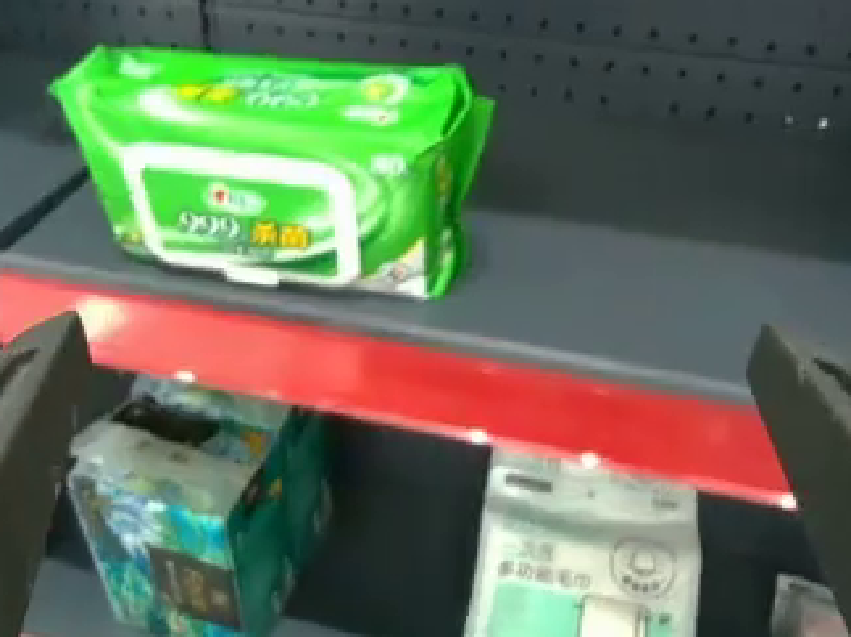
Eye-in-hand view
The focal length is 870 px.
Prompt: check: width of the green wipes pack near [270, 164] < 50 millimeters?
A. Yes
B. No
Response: B

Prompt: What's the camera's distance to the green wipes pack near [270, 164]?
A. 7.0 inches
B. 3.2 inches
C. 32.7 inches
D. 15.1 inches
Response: D

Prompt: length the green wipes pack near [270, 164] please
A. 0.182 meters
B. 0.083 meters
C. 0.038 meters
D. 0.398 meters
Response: A

